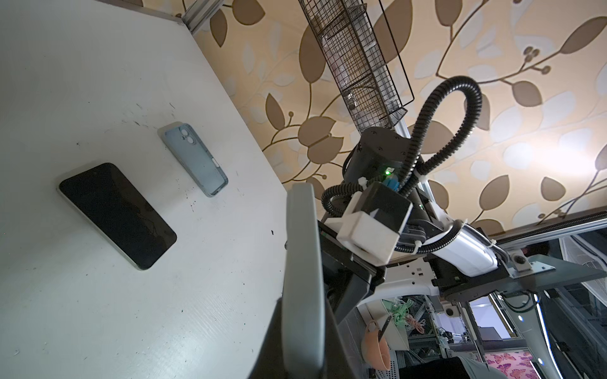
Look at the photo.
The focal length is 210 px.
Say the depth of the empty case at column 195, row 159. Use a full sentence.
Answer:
The range from the camera to the empty case at column 195, row 159 is 17.7 in.
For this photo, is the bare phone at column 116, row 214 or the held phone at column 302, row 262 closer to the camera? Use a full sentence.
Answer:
Looking at the bare phone at column 116, row 214 and the held phone at column 302, row 262, the camera sits closer to the held phone.
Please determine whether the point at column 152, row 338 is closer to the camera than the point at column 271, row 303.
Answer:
Yes.
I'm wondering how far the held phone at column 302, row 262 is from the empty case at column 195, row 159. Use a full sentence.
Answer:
Between the empty case at column 195, row 159 and the held phone at column 302, row 262, the distance is 17.8 in.
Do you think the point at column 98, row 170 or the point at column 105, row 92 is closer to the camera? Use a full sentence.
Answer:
The nearer to the camera, of the point at column 98, row 170 and the point at column 105, row 92, is the point at column 98, row 170.
